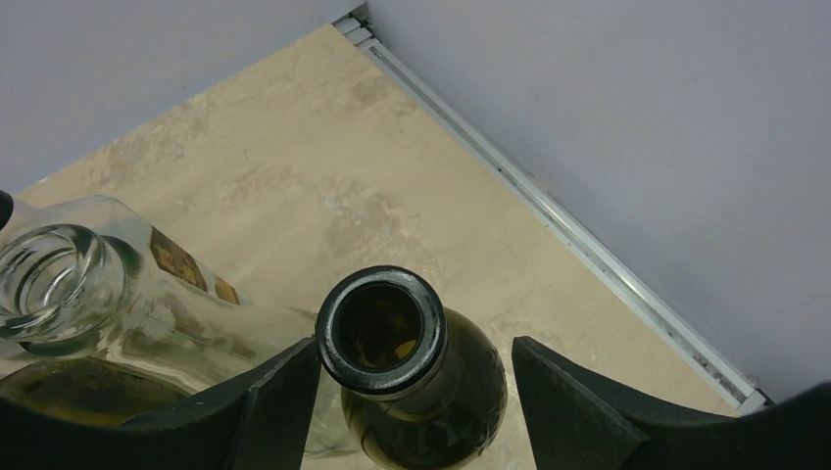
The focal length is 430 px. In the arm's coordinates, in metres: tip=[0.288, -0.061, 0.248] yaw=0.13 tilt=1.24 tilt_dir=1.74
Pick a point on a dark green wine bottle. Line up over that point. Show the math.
Dark green wine bottle: pixel (461, 393)
Spot straight below the gripper: (416, 344)
Offset right in the image ≈ 0.013 m
Offset up in the image ≈ -0.013 m
Image right, in the arm's axes = (cos(yaw), sin(yaw)) = (cos(0.13), sin(0.13)) = (0.992, 0.130)
Image up, in the arm's axes = (-sin(yaw), cos(yaw)) = (-0.130, 0.992)
Move = offset right × image right + offset up × image up = 0.013 × (0.992, 0.130) + (-0.013) × (-0.130, 0.992) = (0.015, -0.011) m
New position = tip + move = (0.288, -0.061) + (0.015, -0.011) = (0.303, -0.072) m
Distance to move = √(0.015² + (-0.011)²) = 0.019 m
Lined up already (within 0.02 m)? 0.019 < 0.02, so yes
